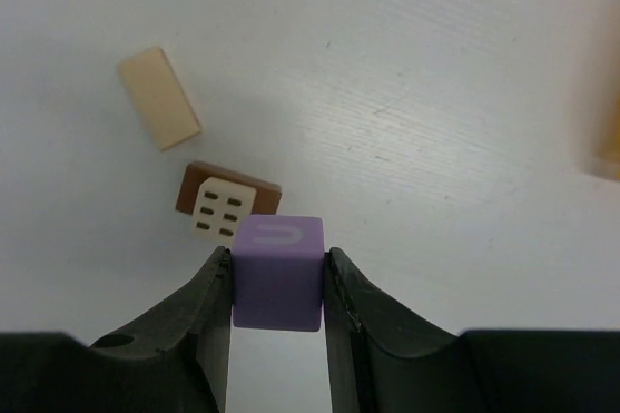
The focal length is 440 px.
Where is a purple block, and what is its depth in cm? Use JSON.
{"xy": [279, 249], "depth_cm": 13.3}
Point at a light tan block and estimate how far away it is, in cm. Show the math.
Location: (153, 86)
Endpoints: (137, 54), (180, 142)
Size in pixels = sqrt((180 - 137)^2 + (142 - 54)^2) = 98 px
True size: about 5.9 cm
Depth = focal length * true size / size in pixels = 440 * 5.9 / 98 = 26.5 cm
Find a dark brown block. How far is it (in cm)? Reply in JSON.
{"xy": [197, 171], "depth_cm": 26.2}
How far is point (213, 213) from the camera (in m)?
0.239
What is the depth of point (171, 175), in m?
0.291
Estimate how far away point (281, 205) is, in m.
0.294
